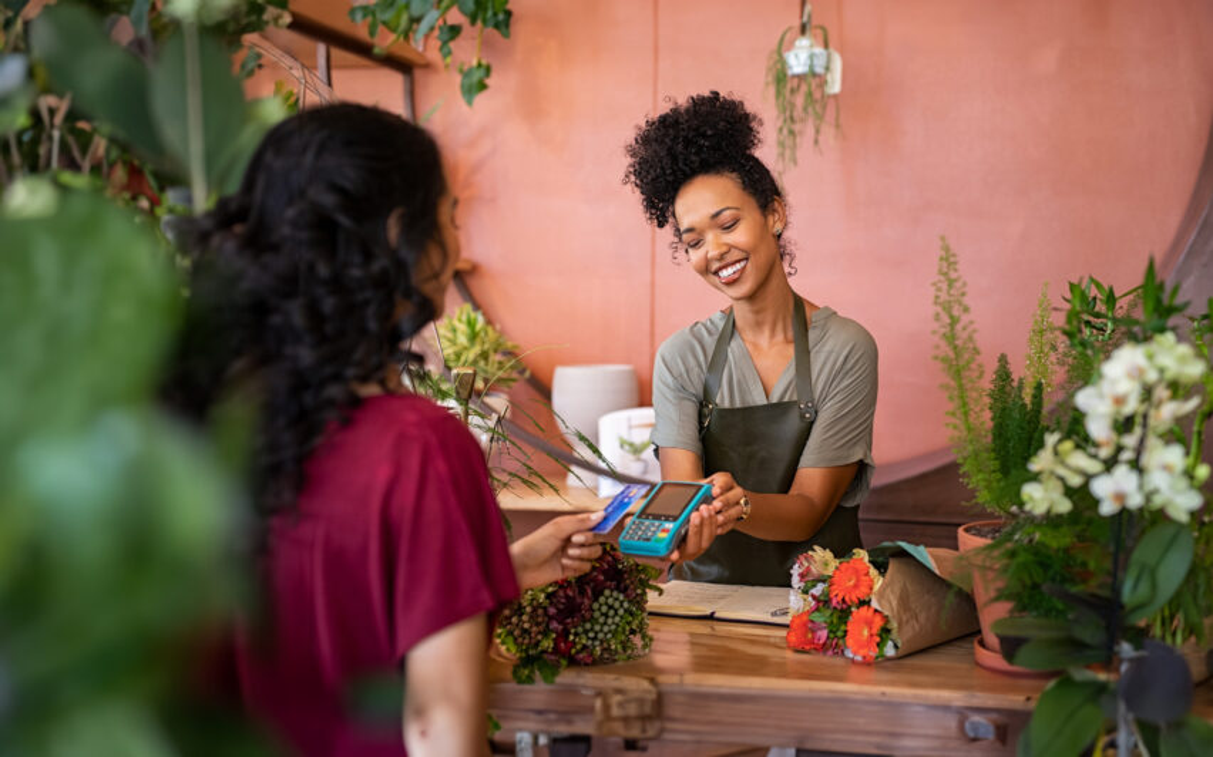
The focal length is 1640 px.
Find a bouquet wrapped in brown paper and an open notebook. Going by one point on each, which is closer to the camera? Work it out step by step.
Bouquet wrapped in brown paper: pixel (877, 601), depth ≈ 214.9 cm
Open notebook: pixel (722, 602), depth ≈ 242.4 cm
Depths: 214.9 < 242.4
Closer: bouquet wrapped in brown paper
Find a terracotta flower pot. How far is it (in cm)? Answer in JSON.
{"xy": [985, 599], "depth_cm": 208.9}
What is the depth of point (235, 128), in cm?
135.4
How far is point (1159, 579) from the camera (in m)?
1.87
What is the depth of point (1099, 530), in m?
1.94
